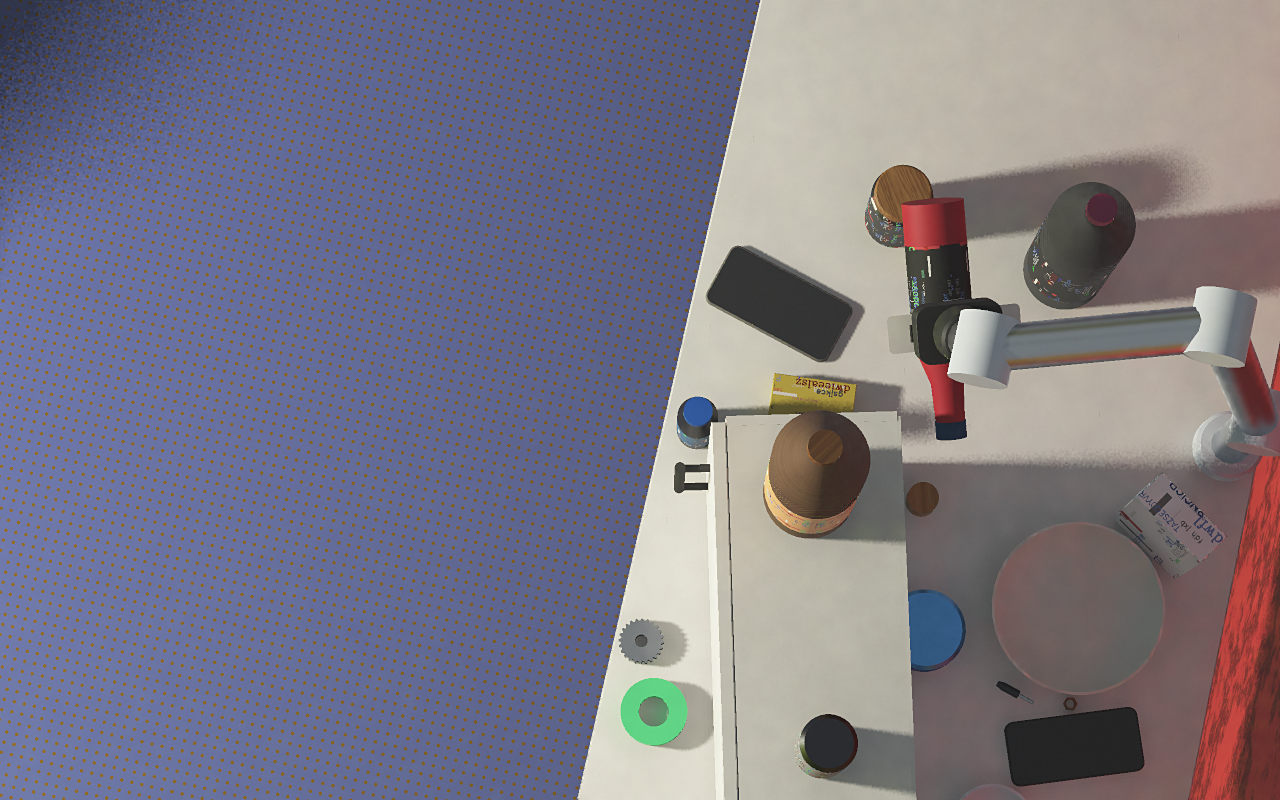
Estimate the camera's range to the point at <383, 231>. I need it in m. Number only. 4.45
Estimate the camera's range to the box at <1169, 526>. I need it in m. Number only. 3.31
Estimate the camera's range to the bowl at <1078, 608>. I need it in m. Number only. 3.47
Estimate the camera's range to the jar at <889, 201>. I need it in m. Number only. 3.41
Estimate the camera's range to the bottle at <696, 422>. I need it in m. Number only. 3.37
